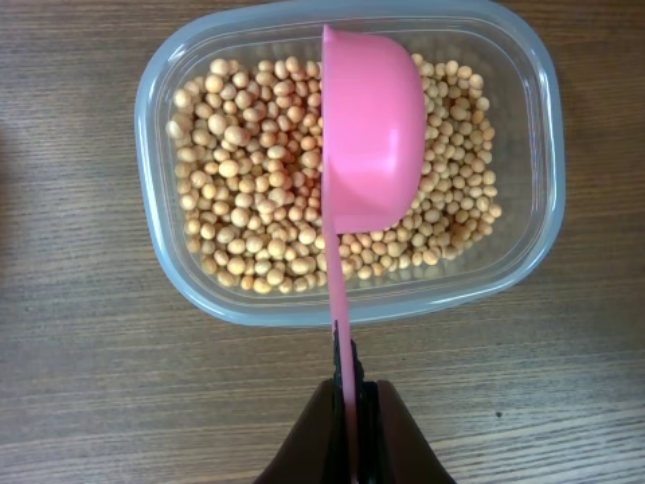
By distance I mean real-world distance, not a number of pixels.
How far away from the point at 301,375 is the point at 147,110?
0.156 metres

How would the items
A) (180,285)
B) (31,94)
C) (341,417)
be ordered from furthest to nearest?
(31,94) > (180,285) > (341,417)

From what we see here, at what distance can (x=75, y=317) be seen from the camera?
0.236 meters

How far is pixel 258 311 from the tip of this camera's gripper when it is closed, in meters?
0.076

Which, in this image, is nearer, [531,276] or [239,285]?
[239,285]

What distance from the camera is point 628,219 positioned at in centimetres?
24.2

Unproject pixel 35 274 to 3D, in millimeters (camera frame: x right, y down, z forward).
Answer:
(-146, 17, 233)

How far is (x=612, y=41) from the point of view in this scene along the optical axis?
0.763 feet

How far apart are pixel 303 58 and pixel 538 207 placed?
11.3 cm

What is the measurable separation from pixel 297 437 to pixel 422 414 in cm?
20.4

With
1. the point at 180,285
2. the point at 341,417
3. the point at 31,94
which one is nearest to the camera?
the point at 341,417

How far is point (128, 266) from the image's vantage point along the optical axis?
234 mm

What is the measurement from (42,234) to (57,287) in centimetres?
2.8

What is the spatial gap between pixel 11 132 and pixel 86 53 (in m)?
0.054

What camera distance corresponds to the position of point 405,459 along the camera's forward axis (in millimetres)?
60

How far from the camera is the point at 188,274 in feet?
0.530

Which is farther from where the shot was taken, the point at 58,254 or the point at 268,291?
the point at 58,254

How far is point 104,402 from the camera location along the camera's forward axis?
0.241 m

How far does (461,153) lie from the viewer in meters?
0.203

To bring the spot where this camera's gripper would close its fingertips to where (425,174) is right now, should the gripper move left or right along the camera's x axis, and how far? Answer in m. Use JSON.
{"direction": "right", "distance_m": 0.041}

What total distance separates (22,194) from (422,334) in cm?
22.1

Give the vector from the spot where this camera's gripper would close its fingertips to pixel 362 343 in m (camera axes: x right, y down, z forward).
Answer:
(0.015, 0.022, 0.149)

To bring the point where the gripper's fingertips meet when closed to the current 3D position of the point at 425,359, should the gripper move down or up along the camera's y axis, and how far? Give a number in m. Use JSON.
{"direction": "down", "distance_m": 0.033}

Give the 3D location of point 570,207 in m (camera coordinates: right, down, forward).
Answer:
(0.144, -0.020, 0.241)

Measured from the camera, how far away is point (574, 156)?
238 mm

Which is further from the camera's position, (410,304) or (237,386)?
(237,386)

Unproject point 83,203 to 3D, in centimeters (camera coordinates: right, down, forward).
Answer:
(-12.0, -2.0, 23.0)
